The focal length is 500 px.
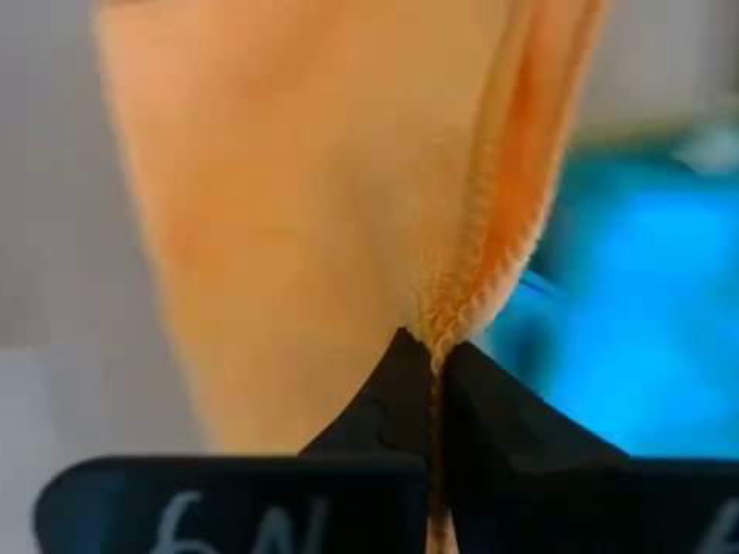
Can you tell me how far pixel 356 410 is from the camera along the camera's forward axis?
69 mm

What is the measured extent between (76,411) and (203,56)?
152 millimetres

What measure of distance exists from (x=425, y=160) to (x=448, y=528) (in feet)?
0.456

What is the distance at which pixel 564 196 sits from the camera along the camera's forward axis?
0.586 feet

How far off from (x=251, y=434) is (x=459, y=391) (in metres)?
0.158

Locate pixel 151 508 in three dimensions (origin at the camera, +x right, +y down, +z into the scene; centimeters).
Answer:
(-1.5, 1.6, 3.3)

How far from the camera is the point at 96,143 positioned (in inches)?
7.15

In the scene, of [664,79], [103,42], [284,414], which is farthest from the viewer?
[664,79]

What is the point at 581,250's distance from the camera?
0.179 meters

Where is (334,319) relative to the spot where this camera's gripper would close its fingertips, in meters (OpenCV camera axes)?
(-0.024, -0.003, 0.084)

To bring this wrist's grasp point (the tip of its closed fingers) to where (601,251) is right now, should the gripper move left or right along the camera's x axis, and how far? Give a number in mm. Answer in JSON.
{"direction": "right", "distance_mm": 74}

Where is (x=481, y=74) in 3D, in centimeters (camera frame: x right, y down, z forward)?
(4.3, -7.7, 19.0)

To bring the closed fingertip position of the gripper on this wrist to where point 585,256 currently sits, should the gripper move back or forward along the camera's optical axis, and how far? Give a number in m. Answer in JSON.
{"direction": "forward", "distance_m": 0.070}

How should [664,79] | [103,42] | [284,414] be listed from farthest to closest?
[664,79], [284,414], [103,42]

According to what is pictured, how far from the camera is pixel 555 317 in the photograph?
0.184 m

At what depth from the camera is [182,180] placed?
0.627 feet

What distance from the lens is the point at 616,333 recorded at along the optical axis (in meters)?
0.190

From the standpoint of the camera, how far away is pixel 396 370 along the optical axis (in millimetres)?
84

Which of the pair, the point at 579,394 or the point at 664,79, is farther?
the point at 664,79

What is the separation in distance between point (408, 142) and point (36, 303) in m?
0.156

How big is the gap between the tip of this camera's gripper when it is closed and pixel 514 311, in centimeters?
9.0

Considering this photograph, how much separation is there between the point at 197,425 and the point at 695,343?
214mm

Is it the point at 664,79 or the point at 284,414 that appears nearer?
the point at 284,414

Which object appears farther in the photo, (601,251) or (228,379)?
(228,379)

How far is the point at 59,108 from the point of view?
17.6 cm

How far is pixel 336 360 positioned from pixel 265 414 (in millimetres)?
41

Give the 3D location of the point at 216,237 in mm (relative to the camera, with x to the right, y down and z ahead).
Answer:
(-60, -16, 197)
